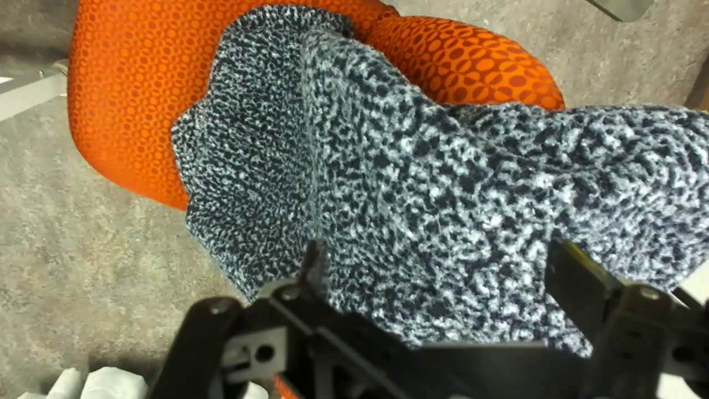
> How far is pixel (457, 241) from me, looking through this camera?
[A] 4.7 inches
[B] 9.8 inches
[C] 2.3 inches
B
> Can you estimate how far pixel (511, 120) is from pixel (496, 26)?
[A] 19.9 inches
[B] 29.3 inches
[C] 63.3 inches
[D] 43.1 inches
D
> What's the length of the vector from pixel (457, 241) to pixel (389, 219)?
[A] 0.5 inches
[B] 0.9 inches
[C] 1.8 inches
C
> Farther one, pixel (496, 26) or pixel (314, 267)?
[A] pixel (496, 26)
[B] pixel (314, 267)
A
